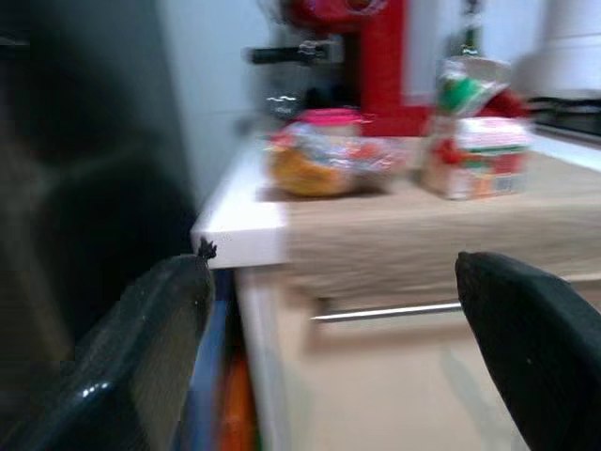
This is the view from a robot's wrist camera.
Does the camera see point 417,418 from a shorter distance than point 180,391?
no
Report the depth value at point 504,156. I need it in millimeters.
326
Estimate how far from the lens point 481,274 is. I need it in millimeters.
89
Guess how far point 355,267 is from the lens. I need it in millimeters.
331
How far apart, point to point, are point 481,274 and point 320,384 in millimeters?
364
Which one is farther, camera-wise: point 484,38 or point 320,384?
point 484,38
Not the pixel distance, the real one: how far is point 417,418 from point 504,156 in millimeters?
309
